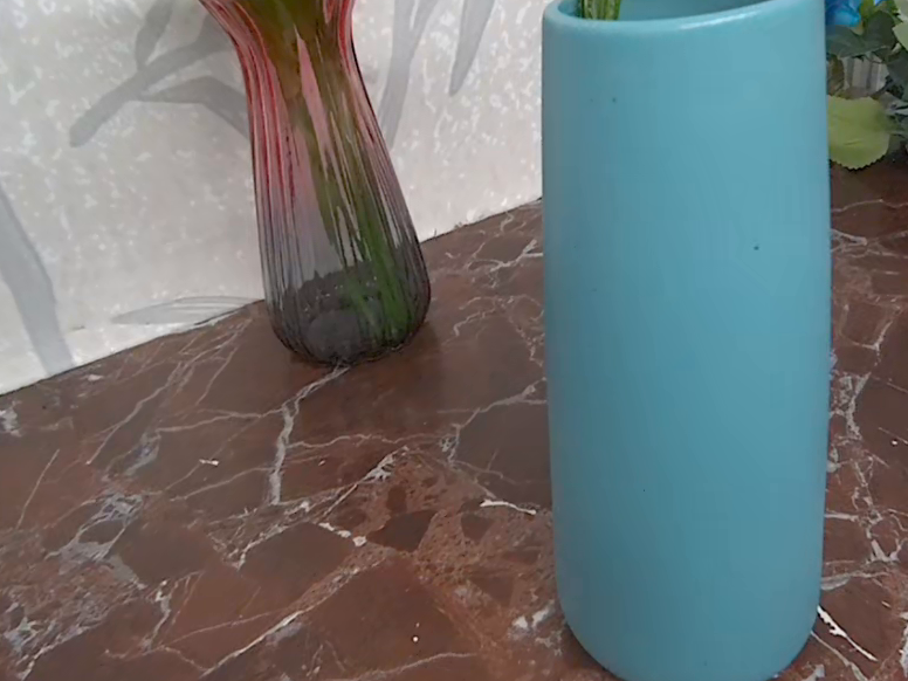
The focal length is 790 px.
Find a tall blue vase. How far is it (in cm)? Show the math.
Location: (685, 339)
Opposite edges: (544, 333), (831, 330)
Apparent span = √((831 − 544)² + (333 − 330)²) = 287 px
Actual span ≈ 8.4 cm
Depth = focal length × actual span ÷ apparent span = 790 × 8.4 ÷ 287 = 23.1 cm
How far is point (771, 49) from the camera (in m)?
0.19
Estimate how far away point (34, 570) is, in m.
0.37
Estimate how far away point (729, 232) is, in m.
0.20
